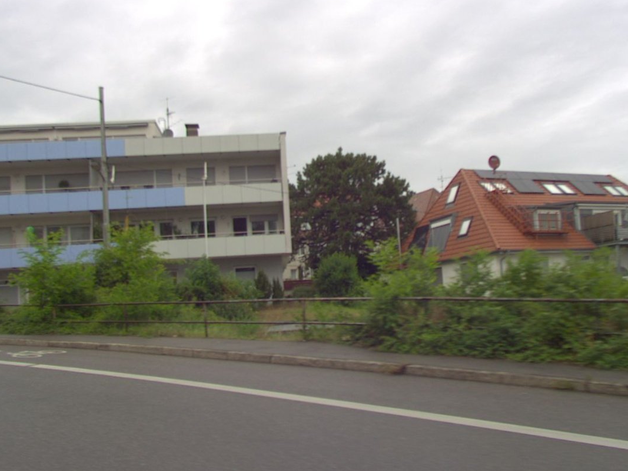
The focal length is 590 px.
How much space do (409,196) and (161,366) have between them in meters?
41.4

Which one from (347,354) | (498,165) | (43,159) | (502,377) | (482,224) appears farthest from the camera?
(498,165)

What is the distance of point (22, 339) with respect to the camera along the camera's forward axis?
1460cm

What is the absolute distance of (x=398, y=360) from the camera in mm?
8783

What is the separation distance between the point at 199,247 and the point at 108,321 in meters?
15.8

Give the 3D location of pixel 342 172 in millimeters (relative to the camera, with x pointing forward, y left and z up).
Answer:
(47970, -2250, 4922)

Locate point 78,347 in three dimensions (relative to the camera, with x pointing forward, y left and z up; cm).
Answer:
(1298, 531, -246)

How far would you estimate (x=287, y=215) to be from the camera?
32.0 metres

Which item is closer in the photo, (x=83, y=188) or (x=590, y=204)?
(x=83, y=188)

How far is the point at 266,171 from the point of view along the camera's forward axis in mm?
33841

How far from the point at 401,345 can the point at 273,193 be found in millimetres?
22852

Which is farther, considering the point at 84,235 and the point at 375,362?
the point at 84,235

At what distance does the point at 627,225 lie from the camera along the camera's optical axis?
3596 cm

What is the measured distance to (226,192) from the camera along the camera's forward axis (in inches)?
1252

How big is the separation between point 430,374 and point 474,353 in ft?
4.27

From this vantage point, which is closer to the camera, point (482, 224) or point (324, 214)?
point (482, 224)

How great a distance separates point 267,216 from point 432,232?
45.1ft

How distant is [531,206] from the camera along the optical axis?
36.9 metres

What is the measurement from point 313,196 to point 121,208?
761 inches

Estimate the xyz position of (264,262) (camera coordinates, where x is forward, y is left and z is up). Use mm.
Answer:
(32990, 2802, -1463)

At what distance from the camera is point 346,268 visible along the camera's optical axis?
3479cm

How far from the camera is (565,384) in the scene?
273 inches

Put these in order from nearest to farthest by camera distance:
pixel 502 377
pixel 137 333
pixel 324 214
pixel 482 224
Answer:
1. pixel 502 377
2. pixel 137 333
3. pixel 482 224
4. pixel 324 214
